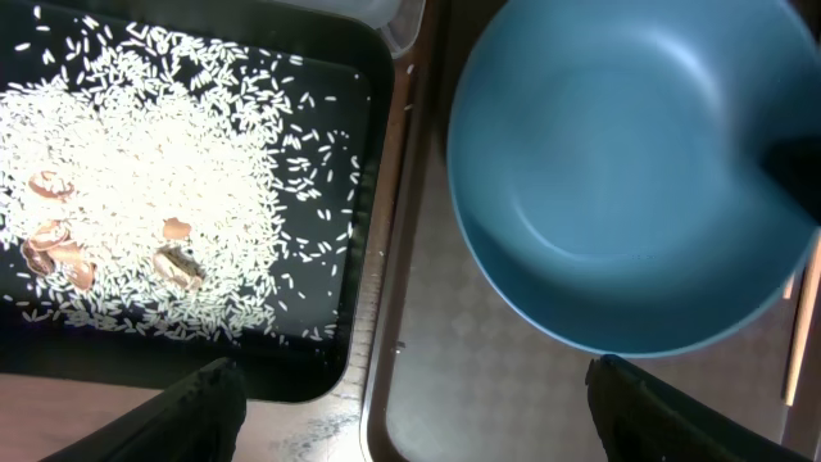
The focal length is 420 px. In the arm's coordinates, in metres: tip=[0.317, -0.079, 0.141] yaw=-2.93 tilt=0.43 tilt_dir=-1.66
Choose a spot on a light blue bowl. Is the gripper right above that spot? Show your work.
Light blue bowl: at (629, 96)
Going straight down, the gripper lands at: (377, 278)
Gap right in the image ~ 0.151 m
Gap up in the image ~ 0.109 m
Image right, in the arm's axes = (cos(yaw), sin(yaw)) = (cos(-2.93), sin(-2.93)) = (-0.978, -0.210)
Image up, in the arm's axes = (-sin(yaw), cos(yaw)) = (0.210, -0.978)
Move = gap right * image right + gap up * image up = 0.151 * (-0.978, -0.210) + 0.109 * (0.210, -0.978) = (-0.125, -0.138) m
Goal = tip + move = (0.317, -0.079) + (-0.125, -0.138) = (0.192, -0.217) m
Distance to move = sqrt((-0.125)**2 + (-0.138)**2) = 0.186 m
Lined up (within 0.02 m)? 0.186 >= 0.02, so no
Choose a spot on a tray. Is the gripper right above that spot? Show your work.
Tray: at (291, 365)
Going straight down, the gripper lands at: (377, 278)
Gap right in the image ~ -0.048 m
Gap up in the image ~ -0.049 m
Image right, in the arm's axes = (cos(yaw), sin(yaw)) = (cos(-2.93), sin(-2.93)) = (-0.978, -0.210)
Image up, in the arm's axes = (-sin(yaw), cos(yaw)) = (0.210, -0.978)
Move = gap right * image right + gap up * image up = -0.048 * (-0.978, -0.210) + (-0.049) * (0.210, -0.978) = (0.037, 0.058) m
Goal = tip + move = (0.317, -0.079) + (0.037, 0.058) = (0.354, -0.021) m
Distance to move = sqrt(0.037**2 + 0.058**2) = 0.069 m
Lined up (within 0.02 m)? 0.069 >= 0.02, so no
